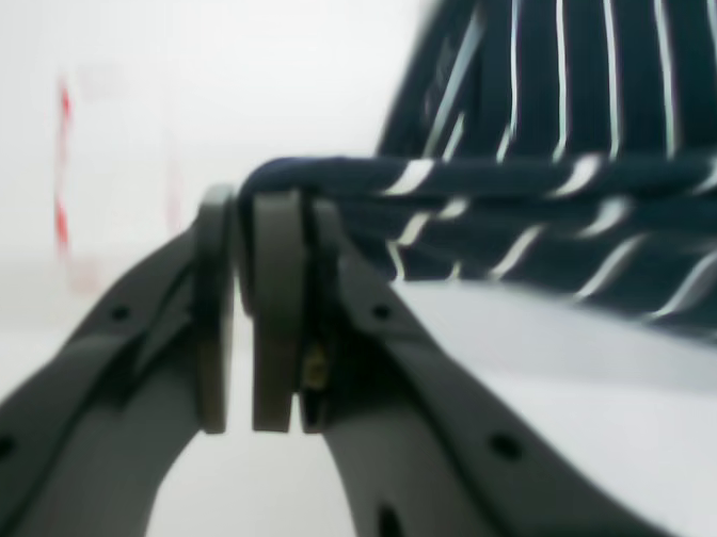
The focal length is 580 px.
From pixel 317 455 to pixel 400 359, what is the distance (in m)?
0.23

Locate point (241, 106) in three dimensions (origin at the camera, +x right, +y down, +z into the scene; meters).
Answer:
(-0.073, -0.101, 0.350)

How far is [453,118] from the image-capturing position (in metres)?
0.34

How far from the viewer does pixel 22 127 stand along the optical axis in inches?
14.01

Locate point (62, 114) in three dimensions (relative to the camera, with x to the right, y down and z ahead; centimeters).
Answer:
(-19.6, -10.3, 35.6)

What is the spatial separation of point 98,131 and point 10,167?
6.5cm

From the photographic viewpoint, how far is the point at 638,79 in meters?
0.34

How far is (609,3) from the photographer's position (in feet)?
1.16

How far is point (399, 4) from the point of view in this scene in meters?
0.36

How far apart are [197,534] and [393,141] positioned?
0.23 meters

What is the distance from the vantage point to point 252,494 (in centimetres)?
28.4

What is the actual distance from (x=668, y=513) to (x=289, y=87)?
28.9 centimetres

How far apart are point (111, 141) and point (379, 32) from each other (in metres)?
0.18

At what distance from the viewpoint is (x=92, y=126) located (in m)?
0.35

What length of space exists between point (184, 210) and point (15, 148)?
0.13 meters

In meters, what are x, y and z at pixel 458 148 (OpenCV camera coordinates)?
(0.053, -0.066, 0.331)

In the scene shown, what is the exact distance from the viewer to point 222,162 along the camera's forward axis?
0.34 m

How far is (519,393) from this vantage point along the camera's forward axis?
29.8 cm
